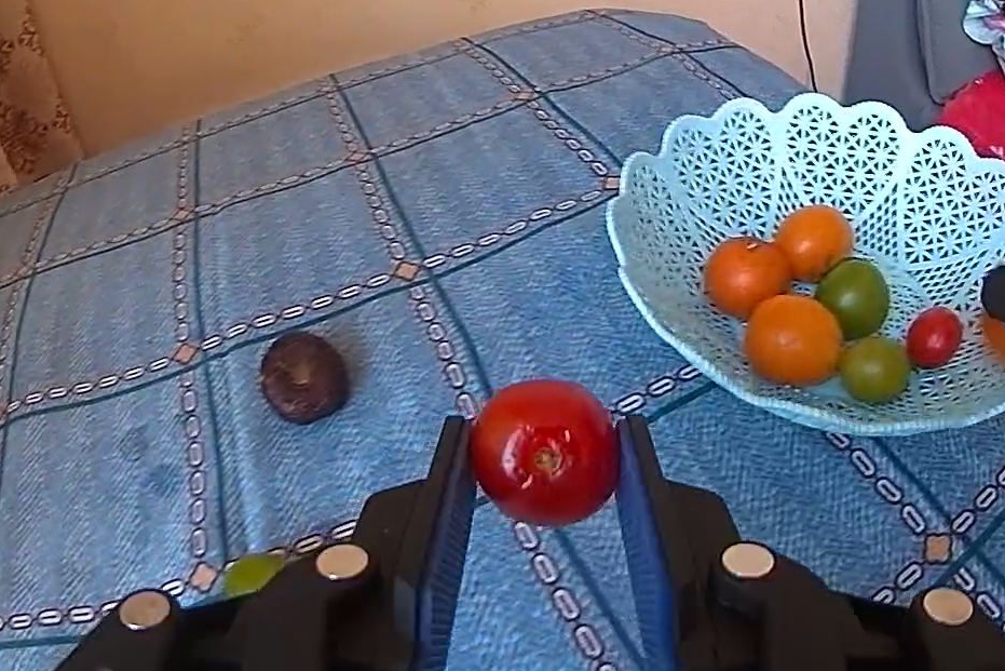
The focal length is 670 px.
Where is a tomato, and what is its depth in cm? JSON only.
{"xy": [544, 452], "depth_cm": 11.0}
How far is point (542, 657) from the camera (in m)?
0.20
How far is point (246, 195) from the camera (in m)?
0.41
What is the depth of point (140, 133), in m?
1.02
